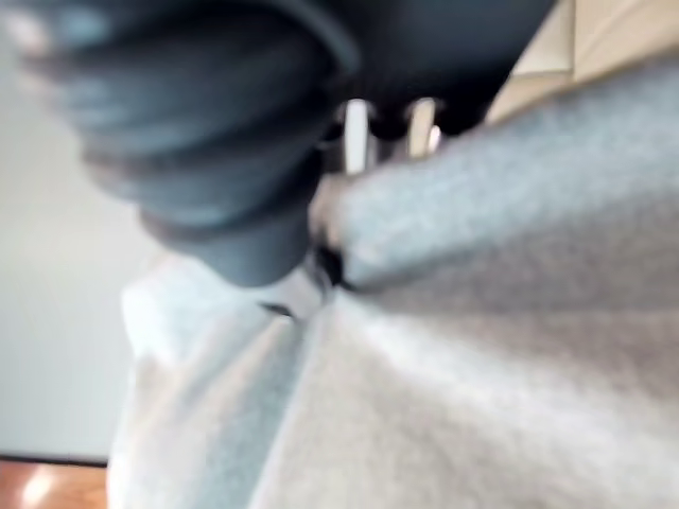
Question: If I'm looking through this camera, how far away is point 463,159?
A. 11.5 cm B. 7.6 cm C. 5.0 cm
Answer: B. 7.6 cm

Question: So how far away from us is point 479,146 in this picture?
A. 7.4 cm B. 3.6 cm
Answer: A. 7.4 cm

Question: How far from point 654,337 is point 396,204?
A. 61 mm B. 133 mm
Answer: A. 61 mm

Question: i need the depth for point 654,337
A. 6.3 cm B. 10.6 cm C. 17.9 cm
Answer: A. 6.3 cm

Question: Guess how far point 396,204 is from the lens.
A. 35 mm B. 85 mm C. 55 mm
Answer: B. 85 mm

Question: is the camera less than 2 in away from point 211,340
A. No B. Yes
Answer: A. No

